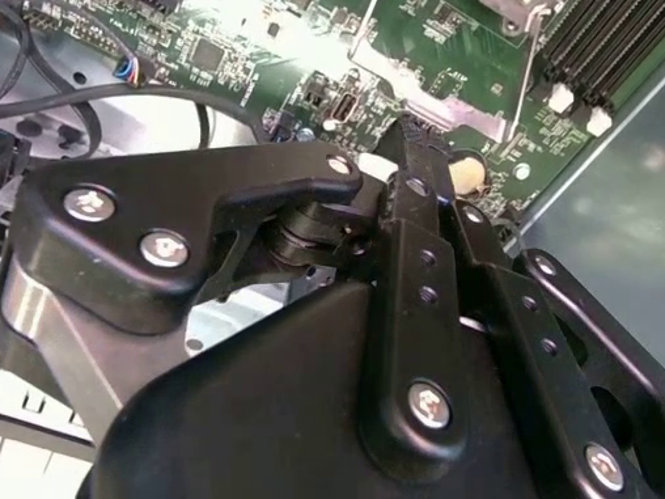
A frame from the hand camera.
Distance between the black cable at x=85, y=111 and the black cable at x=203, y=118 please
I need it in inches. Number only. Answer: 1.9
